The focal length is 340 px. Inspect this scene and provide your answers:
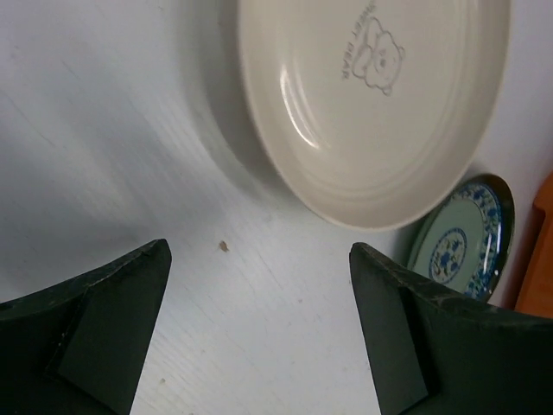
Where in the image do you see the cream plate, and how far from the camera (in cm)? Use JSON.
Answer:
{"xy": [372, 112], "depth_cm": 20.9}

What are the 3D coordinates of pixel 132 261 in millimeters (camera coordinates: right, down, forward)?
(-47, 17, 115)

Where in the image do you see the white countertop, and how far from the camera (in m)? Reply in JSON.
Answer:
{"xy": [95, 130], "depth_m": 0.136}

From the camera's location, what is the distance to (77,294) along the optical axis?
8.6 cm

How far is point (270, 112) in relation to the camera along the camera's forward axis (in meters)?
0.172

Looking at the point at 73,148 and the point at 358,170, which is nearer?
the point at 73,148

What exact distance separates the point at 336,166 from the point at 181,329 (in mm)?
128

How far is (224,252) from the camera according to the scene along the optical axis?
181 millimetres

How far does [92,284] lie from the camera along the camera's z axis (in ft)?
0.308

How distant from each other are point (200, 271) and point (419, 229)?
178 mm

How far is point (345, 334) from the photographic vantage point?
0.252 m

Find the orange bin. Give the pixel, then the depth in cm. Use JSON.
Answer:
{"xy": [541, 258], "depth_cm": 35.5}

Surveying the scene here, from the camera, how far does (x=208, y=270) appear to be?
0.587 ft

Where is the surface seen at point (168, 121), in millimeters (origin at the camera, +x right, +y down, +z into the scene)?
(-45, -39, 149)

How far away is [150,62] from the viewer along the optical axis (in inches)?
5.50

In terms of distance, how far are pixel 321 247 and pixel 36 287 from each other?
0.496ft

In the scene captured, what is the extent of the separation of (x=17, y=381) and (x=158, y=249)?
74 millimetres

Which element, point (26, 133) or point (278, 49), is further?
point (278, 49)

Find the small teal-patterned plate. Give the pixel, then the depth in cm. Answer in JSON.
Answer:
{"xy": [457, 246], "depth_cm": 29.9}

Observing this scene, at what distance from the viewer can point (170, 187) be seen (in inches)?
6.19
